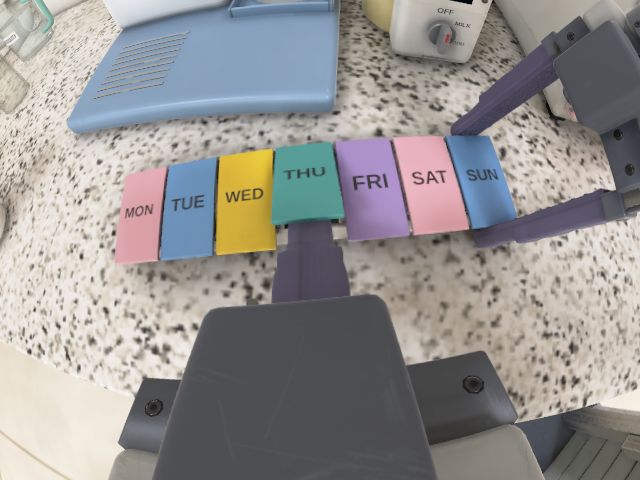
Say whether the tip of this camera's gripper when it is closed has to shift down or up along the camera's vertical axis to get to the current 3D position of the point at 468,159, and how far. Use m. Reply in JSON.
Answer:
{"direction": "up", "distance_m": 0.049}

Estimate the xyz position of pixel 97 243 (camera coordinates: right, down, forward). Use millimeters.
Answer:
(-185, 3, 215)

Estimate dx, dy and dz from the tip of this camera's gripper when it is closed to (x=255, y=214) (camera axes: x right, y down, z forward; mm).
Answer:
(-34, -9, 16)

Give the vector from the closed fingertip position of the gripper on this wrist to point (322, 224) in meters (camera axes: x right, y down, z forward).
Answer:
(0.006, -0.002, -0.018)

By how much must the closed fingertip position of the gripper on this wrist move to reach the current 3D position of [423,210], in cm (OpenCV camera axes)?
(6.7, -1.2, 1.2)

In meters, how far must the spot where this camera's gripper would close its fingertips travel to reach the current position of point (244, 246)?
0.042

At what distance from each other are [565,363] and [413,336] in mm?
128

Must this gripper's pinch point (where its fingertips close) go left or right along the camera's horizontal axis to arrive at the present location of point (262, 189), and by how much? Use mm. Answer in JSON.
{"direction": "left", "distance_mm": 31}

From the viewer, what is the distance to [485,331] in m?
0.182

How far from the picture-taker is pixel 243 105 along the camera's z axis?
227 millimetres

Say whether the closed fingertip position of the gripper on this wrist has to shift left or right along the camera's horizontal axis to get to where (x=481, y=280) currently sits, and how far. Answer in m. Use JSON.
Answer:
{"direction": "right", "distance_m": 0.115}

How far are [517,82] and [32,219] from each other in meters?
0.427

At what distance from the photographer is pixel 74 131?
0.244m

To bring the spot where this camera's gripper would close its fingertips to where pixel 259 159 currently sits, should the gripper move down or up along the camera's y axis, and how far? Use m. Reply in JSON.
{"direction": "up", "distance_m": 0.046}

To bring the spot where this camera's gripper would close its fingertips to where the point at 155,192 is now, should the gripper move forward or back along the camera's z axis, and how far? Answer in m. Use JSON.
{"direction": "forward", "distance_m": 0.025}

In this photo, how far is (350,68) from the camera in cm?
25.6

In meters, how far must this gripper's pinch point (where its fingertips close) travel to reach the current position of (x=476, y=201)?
0.107

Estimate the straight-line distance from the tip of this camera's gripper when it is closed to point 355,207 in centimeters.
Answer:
3.3

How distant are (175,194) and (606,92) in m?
0.234

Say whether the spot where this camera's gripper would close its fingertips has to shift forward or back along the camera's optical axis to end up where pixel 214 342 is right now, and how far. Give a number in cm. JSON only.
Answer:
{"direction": "back", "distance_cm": 12.5}
